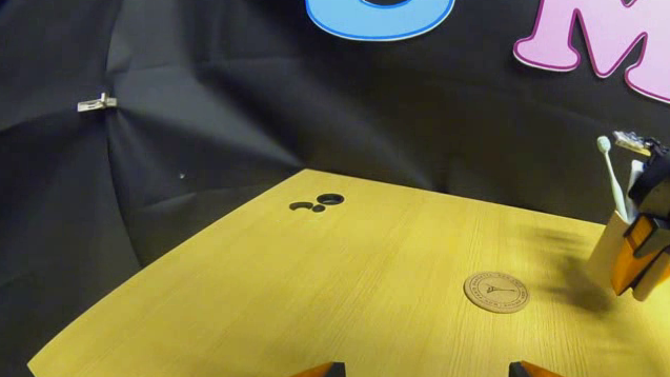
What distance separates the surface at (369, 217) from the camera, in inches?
Maybe 23.3in.
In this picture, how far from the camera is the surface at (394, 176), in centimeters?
Its depth is about 72.5cm.
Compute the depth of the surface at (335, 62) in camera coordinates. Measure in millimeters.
Somewhere near 623mm.
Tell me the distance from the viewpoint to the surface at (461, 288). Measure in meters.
Depth: 0.395m.
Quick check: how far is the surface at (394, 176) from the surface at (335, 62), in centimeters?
Looks like 30.3cm.
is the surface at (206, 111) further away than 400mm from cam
Yes.
